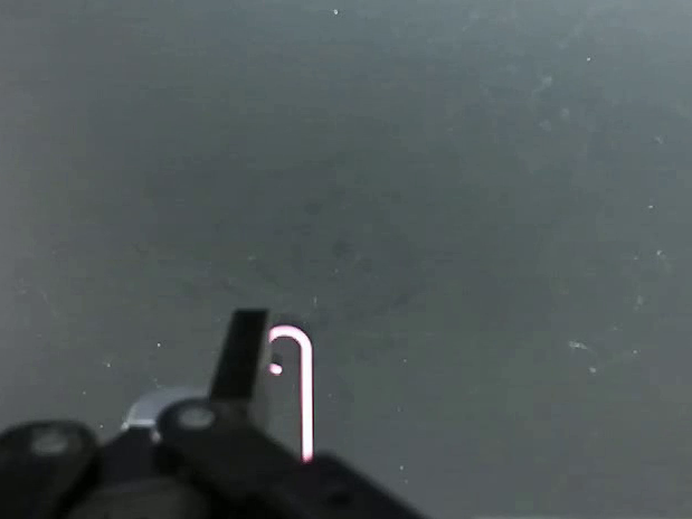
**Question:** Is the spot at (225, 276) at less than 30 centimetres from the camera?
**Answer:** no

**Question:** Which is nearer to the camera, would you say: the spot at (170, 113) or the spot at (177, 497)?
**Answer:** the spot at (177, 497)

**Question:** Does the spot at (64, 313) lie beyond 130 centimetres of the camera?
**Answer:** no

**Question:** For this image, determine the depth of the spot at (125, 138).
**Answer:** 60.0 centimetres

